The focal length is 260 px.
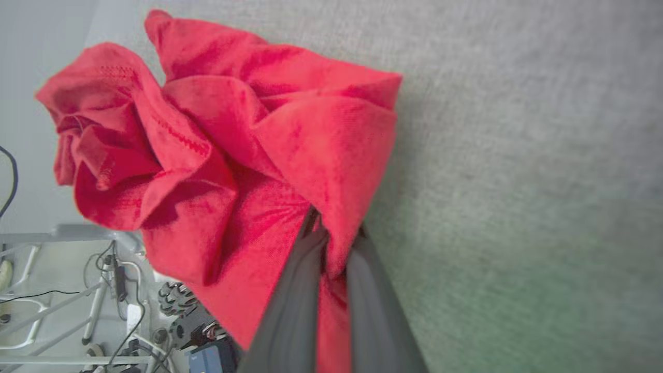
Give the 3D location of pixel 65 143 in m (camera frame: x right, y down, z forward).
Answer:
(-0.159, -0.023, 0.145)

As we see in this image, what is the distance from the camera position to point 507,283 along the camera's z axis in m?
0.088

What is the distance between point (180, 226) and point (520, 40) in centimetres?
16.6

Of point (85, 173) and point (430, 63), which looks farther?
point (85, 173)

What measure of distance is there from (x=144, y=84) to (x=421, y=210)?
14.4 cm

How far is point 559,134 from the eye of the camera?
0.081 m

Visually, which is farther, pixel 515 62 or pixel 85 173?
pixel 85 173

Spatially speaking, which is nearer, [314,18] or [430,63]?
[430,63]

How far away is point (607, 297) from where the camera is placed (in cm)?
7.4

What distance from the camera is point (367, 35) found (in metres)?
0.120

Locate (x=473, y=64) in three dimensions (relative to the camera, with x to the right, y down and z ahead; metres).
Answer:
(0.055, -0.046, 0.096)

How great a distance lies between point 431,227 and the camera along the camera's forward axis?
0.101m

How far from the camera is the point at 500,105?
91 mm

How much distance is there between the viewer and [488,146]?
0.301ft

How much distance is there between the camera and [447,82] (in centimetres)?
10.0

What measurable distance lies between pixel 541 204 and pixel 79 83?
0.715 ft

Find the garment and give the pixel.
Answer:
(248, 155)
